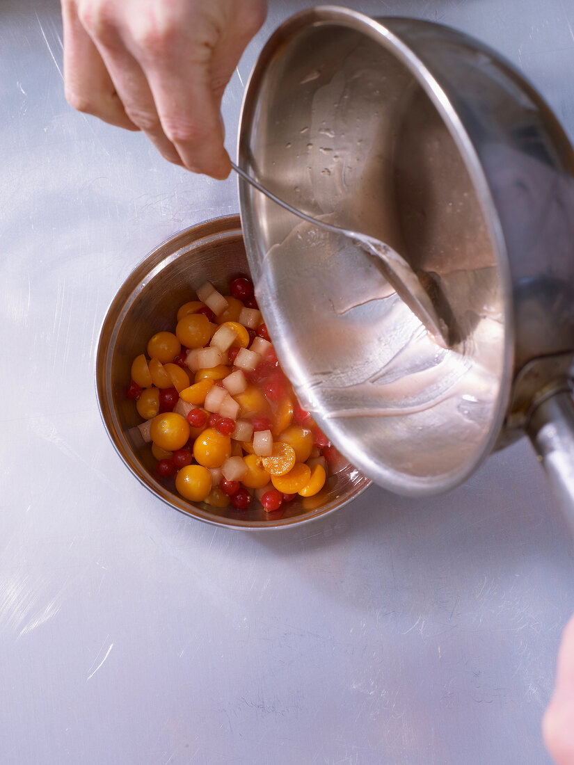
(1) Please estimate the real-world length of the metal mixing bowl at pixel (158, 314), taking its longest visible dimension.
[A] 3 centimeters
[B] 15 centimeters
[C] 7 centimeters
Solution: B
